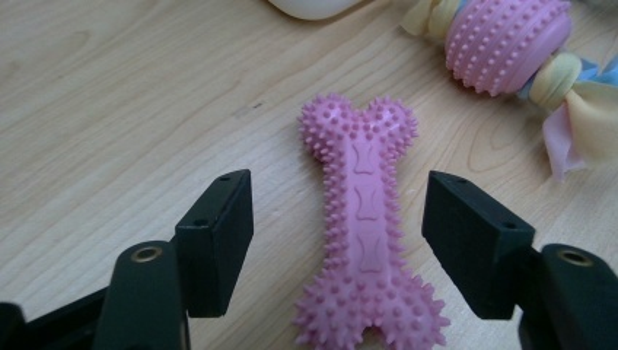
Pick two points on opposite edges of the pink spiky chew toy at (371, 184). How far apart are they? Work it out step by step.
Actual size ≈ 9.8 cm
Edge pixels: (371, 104), (371, 325)
Size in the image = 325 − 104 = 221 px
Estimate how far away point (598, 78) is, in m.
0.149
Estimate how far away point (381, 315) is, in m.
0.112
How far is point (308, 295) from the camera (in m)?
0.121
